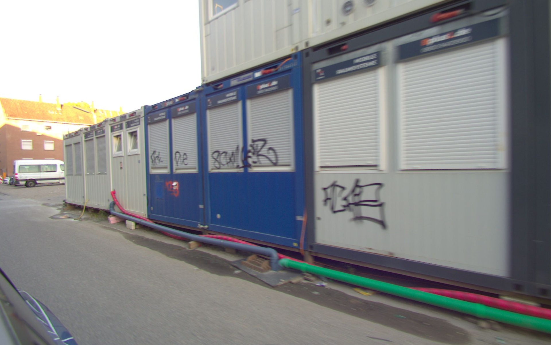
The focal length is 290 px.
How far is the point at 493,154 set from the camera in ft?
8.89

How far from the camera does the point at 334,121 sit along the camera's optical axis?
375 centimetres

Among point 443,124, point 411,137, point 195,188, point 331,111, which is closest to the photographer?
point 443,124

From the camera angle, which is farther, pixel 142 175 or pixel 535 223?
pixel 142 175

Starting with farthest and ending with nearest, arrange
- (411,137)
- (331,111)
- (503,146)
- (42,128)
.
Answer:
1. (42,128)
2. (331,111)
3. (411,137)
4. (503,146)

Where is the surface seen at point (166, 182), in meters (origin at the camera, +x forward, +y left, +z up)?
(6.61, 2.41, -0.24)

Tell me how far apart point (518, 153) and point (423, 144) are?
777 mm

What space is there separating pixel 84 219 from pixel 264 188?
26.4 ft

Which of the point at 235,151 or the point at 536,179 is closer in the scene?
the point at 536,179

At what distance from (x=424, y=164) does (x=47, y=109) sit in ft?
201

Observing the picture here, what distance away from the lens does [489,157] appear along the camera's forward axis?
271cm

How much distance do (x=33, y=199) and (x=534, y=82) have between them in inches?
888

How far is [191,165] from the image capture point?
5.94 metres

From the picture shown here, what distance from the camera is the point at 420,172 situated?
3126mm

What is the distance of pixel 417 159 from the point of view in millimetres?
3129

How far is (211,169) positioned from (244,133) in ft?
3.64

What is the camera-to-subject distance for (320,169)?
12.8ft

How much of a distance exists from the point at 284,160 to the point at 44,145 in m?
55.4

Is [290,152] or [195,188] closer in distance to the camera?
[290,152]

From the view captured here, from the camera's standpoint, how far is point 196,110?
5.74 meters

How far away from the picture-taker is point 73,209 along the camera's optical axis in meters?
12.1

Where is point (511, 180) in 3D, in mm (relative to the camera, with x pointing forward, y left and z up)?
(2637, -2214, -81)

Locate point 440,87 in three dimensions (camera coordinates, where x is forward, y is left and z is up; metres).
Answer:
(2.95, -1.75, 0.84)
